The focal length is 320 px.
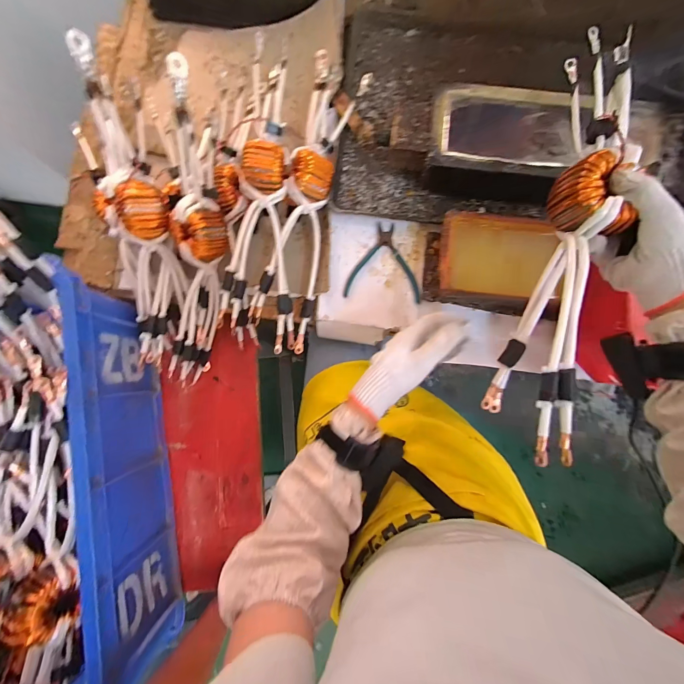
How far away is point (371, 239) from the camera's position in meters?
0.560

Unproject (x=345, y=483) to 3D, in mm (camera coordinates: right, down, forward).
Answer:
(3, 154, 347)

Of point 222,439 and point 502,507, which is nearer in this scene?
point 502,507

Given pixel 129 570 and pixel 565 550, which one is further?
pixel 565 550

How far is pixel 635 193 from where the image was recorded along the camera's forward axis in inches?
12.12

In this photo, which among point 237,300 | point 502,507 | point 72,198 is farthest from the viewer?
point 72,198

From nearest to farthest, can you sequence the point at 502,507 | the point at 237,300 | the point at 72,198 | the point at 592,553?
the point at 502,507 → the point at 237,300 → the point at 72,198 → the point at 592,553

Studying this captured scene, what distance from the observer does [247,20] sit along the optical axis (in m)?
0.678

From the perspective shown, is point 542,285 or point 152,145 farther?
point 152,145

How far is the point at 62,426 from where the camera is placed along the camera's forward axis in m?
0.398

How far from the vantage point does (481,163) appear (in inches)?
18.53

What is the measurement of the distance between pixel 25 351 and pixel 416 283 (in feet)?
1.918

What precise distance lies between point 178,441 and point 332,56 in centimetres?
74.0

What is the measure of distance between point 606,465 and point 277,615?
164.8 centimetres

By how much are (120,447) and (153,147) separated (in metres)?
0.535

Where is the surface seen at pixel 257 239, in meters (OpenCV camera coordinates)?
(-0.152, -0.184, 0.573)

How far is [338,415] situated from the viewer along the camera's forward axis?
362 mm

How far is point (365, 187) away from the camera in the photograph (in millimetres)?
571

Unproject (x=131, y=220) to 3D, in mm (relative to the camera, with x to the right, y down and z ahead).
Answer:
(-313, -181, 474)

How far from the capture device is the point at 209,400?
59.7 centimetres

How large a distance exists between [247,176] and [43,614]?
0.614 meters

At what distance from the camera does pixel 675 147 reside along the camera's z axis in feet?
1.587

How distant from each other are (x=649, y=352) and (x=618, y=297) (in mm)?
96
